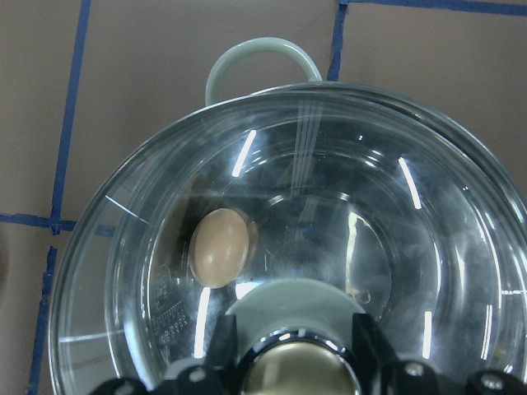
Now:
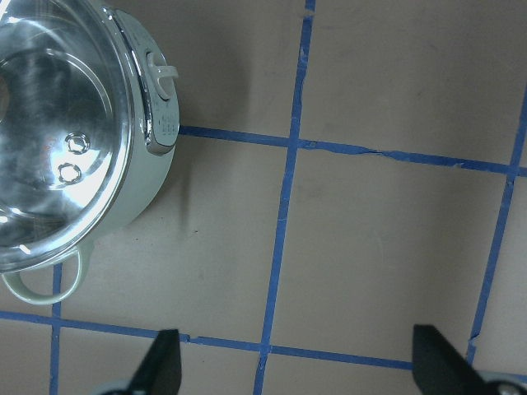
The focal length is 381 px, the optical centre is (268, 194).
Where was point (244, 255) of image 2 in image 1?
out of view
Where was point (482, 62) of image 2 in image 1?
out of view
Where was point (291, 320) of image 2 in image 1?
out of view
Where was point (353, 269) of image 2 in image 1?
out of view
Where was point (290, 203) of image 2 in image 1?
out of view
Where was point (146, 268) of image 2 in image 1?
out of view
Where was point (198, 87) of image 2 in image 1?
hidden
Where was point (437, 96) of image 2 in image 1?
out of view
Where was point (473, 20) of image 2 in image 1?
out of view
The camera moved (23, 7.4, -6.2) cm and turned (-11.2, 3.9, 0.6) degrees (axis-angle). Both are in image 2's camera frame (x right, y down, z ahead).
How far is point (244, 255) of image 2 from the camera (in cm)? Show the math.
In image 1: out of view, so can't triangulate
Depth: about 42.4 cm
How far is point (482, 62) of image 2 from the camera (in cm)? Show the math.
In image 1: out of view, so can't triangulate
Depth: about 38.8 cm
